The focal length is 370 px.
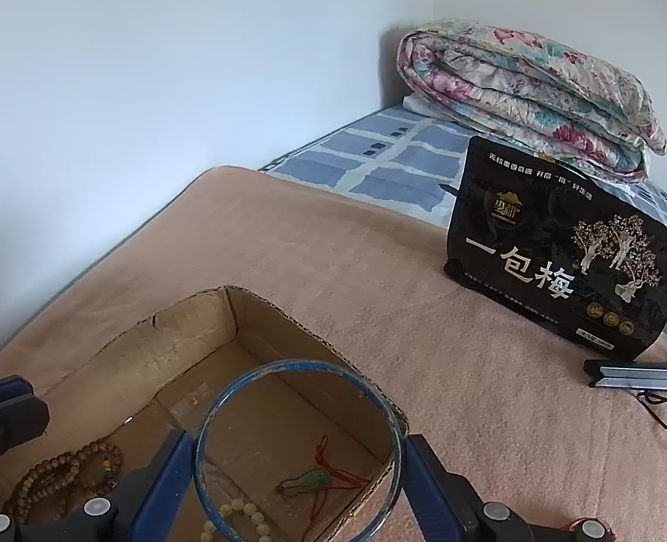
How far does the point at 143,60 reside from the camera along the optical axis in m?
0.345

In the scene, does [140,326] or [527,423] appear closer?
[140,326]

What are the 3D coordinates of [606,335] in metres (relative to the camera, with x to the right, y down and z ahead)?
(0.267, 0.046, 0.278)

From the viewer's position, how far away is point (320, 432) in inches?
8.87

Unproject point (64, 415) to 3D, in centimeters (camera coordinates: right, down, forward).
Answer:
(-17.8, 8.9, 17.9)

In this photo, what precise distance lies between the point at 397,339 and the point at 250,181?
0.309 metres

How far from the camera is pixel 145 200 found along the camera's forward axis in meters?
0.424

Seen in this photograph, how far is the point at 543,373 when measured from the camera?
0.281 meters

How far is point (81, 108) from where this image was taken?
300 millimetres

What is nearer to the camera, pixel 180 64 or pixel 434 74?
pixel 180 64

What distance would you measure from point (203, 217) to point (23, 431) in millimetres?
367

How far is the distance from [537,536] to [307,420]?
190 millimetres

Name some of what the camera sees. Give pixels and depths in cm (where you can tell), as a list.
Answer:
- open cardboard box (183, 317): 24.0 cm
- black snack bag (562, 265): 28.6 cm
- blue bangle (225, 395)
- folded floral quilt (527, 86): 75.3 cm
- brown bead string (70, 472)

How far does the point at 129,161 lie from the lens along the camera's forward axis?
0.383 meters

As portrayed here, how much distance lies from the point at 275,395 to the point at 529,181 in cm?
27.3

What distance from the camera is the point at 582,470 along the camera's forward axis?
0.208 metres

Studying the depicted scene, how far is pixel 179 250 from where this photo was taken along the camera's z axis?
38.3cm

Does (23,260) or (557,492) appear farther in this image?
(23,260)
